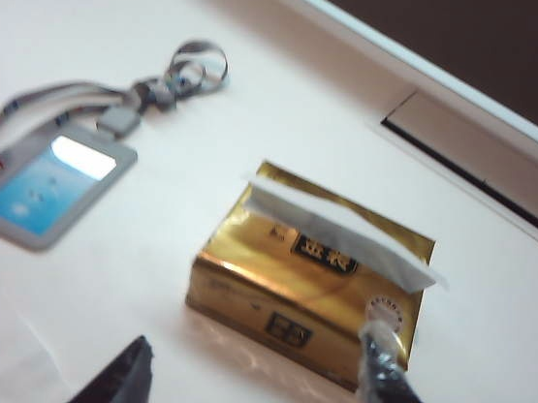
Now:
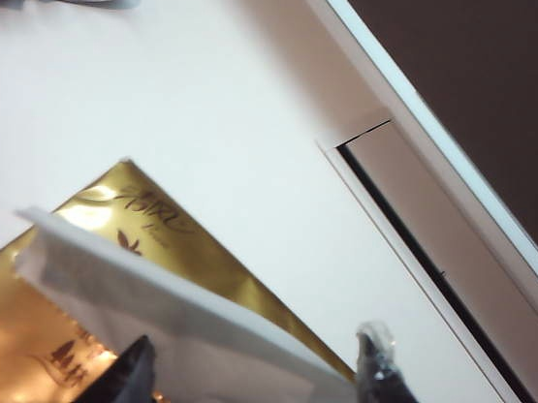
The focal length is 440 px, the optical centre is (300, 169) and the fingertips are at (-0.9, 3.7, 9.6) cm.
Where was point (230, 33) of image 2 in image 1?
[288, 77]
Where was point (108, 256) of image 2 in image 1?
[278, 195]
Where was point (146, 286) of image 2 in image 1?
[296, 208]
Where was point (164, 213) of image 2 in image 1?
[290, 178]
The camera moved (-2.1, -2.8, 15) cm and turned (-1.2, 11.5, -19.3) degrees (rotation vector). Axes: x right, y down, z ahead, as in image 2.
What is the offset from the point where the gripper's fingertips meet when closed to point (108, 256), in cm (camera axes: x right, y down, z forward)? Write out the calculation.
In image 1: (278, 195)
Lens distortion: small
Without the rotation = (278, 195) rotated by (1.2, -11.5, 19.3) degrees = (183, 162)
Shift in y = 162 - 256 = -94 px
Pixels from centre = 162 - 169 = -7 px
Depth = (focal length · move down - pixels from centre · move ahead) / shift = (440 · (-2.8) - (-7) · 15) / (-94) = (-1232 - (-105)) / (-94) = -1127 / (-94) = 12.0 cm
Right of the camera = (x - centre x) · depth / focal length = (108 - 300) · 12.0 / 440 = -5.2 cm
Down from the camera = (y - centre y) · depth / focal length = (256 - 169) · 12.0 / 440 = 2.4 cm
From the fingertips = (right, down, depth) - fingertips = (-5.2, 2.4, 12.0) - (-0.9, 3.7, 9.6) = (-4.3, -1.3, 2.4) cm
Between the fingers? no
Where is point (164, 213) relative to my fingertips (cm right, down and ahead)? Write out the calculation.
In image 1: (290, 178)
Lens distortion: small
Without the rotation = (290, 178) rotated by (1.2, -11.5, 19.3) degrees = (201, 150)
Shift in y = 150 - 213 = -63 px
Pixels from centre = 150 - 169 = -19 px
Depth = (focal length · move down - pixels from centre · move ahead) / shift = (440 · (-2.8) - (-19) · 15) / (-63) = (-1232 - (-285)) / (-63) = -947 / (-63) = 15.0 cm
Right of the camera = (x - centre x) · depth / focal length = (164 - 300) · 15.0 / 440 = -4.6 cm
Down from the camera = (y - centre y) · depth / focal length = (213 - 169) · 15.0 / 440 = 1.5 cm
From the fingertips = (right, down, depth) - fingertips = (-4.6, 1.5, 15.0) - (-0.9, 3.7, 9.6) = (-3.7, -2.2, 5.4) cm
Between the fingers? no
